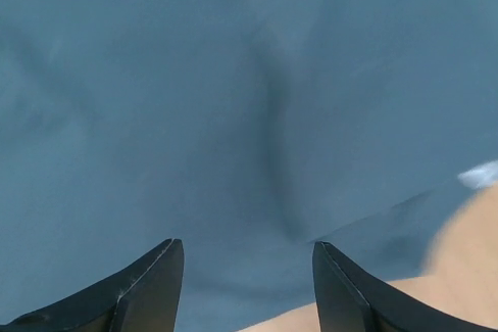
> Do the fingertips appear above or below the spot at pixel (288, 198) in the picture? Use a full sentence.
The fingertips appear below the spot at pixel (288, 198) in the picture.
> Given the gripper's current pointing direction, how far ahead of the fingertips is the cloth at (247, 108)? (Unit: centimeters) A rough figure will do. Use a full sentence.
The approach depth from the fingertips to the cloth is about 14 cm.
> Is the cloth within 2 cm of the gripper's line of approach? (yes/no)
No
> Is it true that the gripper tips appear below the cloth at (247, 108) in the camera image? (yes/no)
Yes.
